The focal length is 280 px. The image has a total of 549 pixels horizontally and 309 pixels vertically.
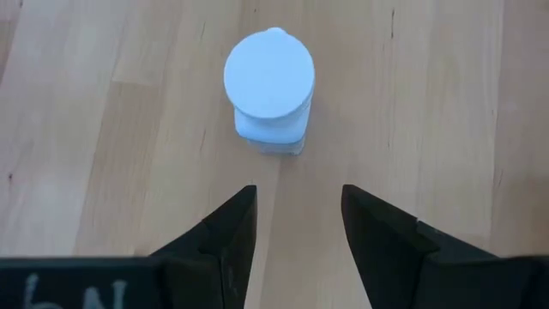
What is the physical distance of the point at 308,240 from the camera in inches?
7.30

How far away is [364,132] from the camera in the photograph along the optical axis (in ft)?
0.63

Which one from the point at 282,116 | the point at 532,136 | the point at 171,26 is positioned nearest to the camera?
the point at 282,116

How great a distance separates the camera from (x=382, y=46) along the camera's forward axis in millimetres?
199

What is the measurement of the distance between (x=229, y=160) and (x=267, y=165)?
0.03 meters

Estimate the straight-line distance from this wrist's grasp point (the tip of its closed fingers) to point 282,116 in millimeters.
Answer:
35

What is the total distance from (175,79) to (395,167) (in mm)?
172

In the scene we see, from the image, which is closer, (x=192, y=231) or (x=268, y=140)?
(x=192, y=231)

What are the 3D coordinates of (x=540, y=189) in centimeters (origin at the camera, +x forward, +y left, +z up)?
(17.6, -17.2, -2.3)

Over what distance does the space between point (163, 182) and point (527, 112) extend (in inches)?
10.04

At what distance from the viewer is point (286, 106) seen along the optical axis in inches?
4.45

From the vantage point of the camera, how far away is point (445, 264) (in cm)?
5.3

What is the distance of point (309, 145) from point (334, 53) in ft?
0.23

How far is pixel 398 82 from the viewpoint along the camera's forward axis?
19.4 cm

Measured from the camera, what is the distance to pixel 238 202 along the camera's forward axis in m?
0.09

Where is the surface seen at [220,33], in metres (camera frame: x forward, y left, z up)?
(0.212, 0.041, 0.091)

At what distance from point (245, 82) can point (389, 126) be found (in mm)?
119

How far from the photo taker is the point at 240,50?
0.12 m

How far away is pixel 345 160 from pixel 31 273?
175mm

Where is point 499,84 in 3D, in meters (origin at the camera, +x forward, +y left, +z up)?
(0.187, -0.155, 0.047)

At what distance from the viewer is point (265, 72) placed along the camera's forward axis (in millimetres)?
116

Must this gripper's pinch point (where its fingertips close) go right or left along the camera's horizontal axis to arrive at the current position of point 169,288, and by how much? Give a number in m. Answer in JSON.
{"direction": "left", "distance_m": 0.025}

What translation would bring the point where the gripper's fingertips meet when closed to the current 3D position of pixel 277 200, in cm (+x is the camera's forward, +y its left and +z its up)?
(8.2, 0.8, -1.4)

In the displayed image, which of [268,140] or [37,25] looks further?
[37,25]

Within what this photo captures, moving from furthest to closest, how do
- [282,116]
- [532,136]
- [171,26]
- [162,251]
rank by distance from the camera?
[171,26] → [532,136] → [282,116] → [162,251]

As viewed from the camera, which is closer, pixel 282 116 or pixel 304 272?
pixel 282 116

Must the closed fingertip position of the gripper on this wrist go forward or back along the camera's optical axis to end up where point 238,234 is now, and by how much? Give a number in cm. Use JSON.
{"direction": "back", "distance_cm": 3.6}
